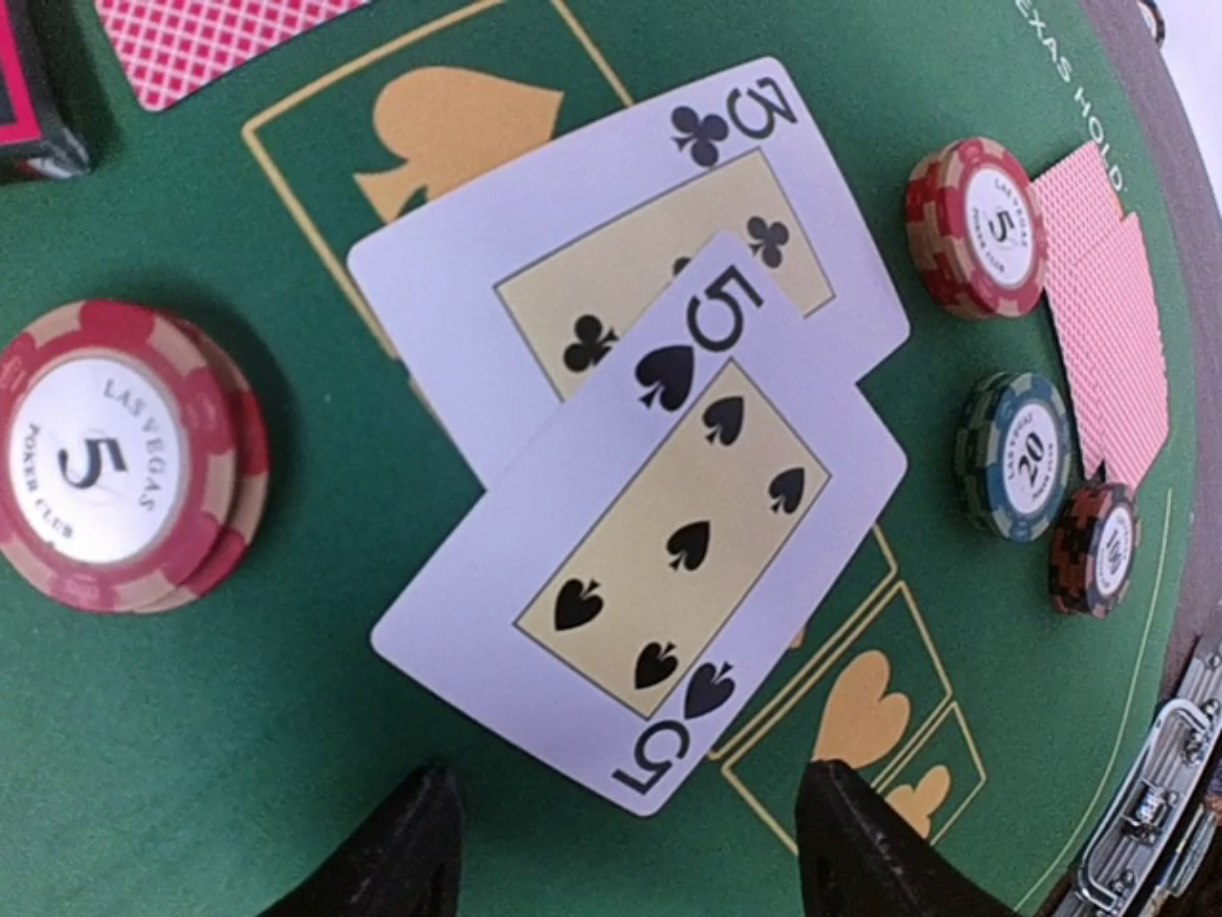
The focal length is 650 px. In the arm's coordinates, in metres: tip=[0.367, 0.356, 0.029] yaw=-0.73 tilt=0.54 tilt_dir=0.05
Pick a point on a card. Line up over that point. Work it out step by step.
Card: at (621, 591)
Where the gripper would land: (602, 767)
Error right in the picture ≈ 0.004 m
Error up in the picture ≈ 0.032 m
Picture right, in the arm's axes = (cos(yaw), sin(yaw)) = (cos(-0.73), sin(-0.73)) = (0.745, -0.667)
Picture up, in the arm's axes = (-sin(yaw), cos(yaw)) = (0.667, 0.745)
Move = error right * picture right + error up * picture up = 0.004 * (0.745, -0.667) + 0.032 * (0.667, 0.745) = (0.024, 0.021) m
Goal = tip + move = (0.367, 0.356) + (0.024, 0.021) = (0.391, 0.377) m
Distance to move = sqrt(0.024^2 + 0.021^2) = 0.032 m
Lined up before the move (within 0.02 m)? 0.032 >= 0.02, so no
